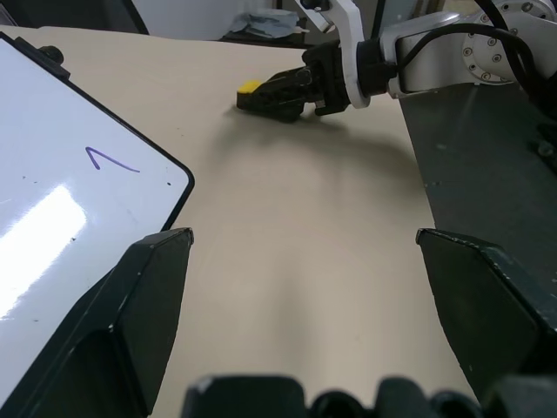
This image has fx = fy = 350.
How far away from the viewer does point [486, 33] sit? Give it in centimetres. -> 23.8 centimetres
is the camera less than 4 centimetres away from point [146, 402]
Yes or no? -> no
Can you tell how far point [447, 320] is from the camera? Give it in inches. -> 3.4 inches
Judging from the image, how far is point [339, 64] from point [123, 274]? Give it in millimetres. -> 286 millimetres
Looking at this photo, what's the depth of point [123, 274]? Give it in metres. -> 0.067 metres
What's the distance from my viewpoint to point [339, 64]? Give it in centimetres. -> 30.1 centimetres
